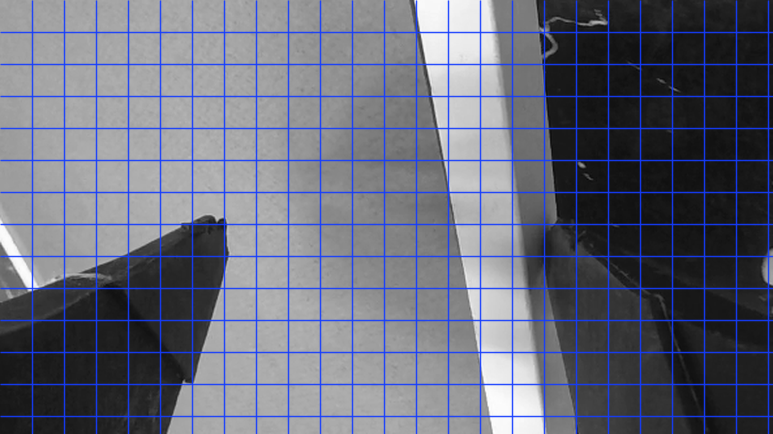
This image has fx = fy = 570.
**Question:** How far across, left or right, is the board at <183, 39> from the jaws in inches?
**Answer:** Left 2.6 inches.

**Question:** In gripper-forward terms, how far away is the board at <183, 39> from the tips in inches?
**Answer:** Around 2.6 inches.

